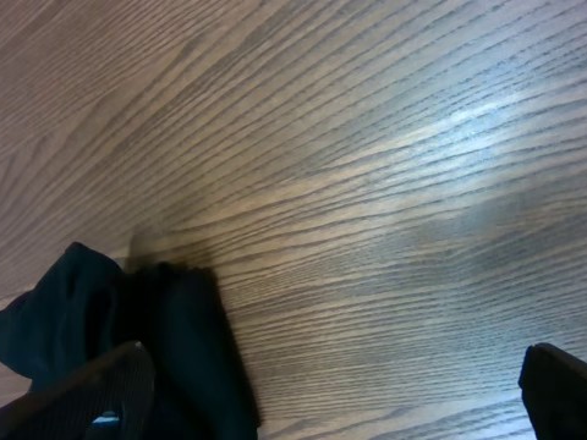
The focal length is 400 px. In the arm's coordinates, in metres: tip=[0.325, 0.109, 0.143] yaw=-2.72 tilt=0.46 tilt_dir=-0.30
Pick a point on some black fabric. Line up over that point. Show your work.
Black fabric: pixel (93, 307)
Spot straight below the gripper: (425, 245)
Gap right in the picture: about -0.199 m
Gap up in the picture: about -0.045 m
Picture right, in the arm's axes = (cos(yaw), sin(yaw)) = (cos(-2.72), sin(-2.72)) = (-0.912, -0.409)
Picture up, in the arm's axes = (-sin(yaw), cos(yaw)) = (0.409, -0.912)
Move = gap right * picture right + gap up * picture up = -0.199 * (-0.912, -0.409) + (-0.045) * (0.409, -0.912) = (0.163, 0.122) m
New position = tip + move = (0.325, 0.109) + (0.163, 0.122) = (0.488, 0.231) m
Distance to move = sqrt(0.163^2 + 0.122^2) = 0.204 m
Lined up to begin with (within 0.02 m)? 0.204 >= 0.02, so no
